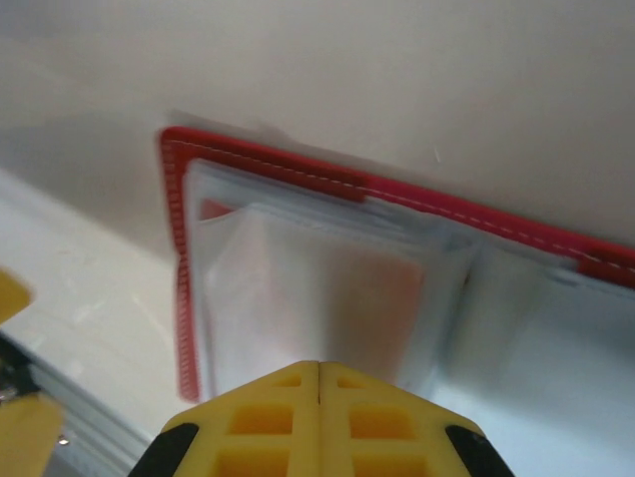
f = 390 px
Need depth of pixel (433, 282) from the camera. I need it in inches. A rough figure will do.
3 in
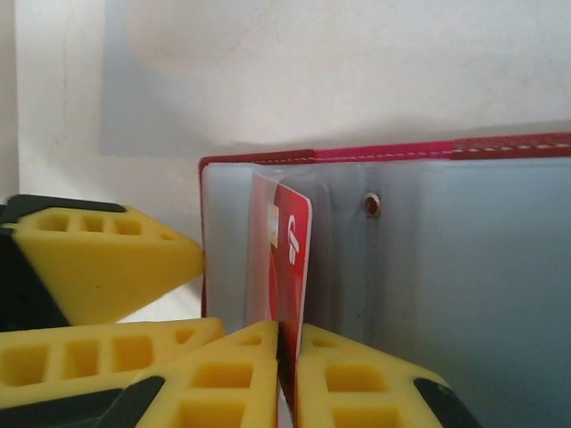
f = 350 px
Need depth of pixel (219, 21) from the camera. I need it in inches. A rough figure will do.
6 in
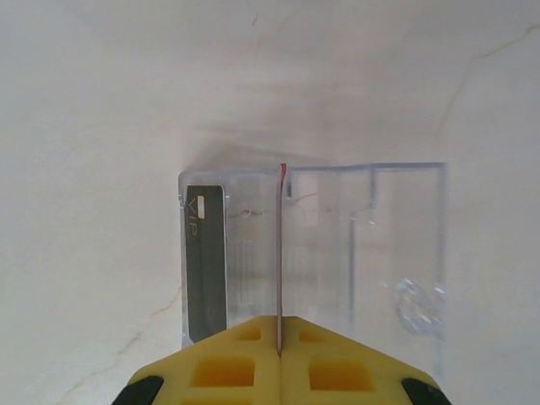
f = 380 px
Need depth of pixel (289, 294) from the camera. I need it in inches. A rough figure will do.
9 in
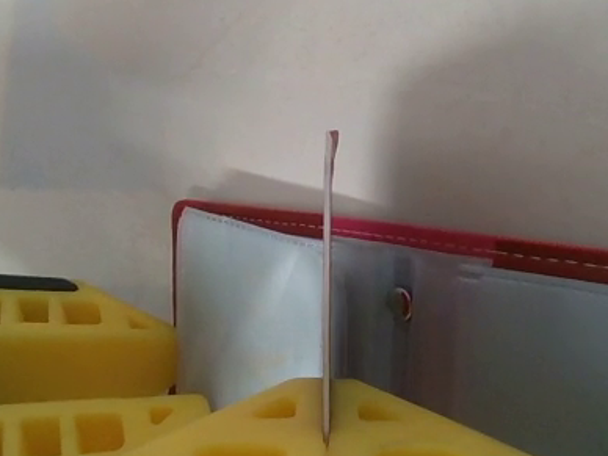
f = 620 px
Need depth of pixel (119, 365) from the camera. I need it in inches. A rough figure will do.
7 in
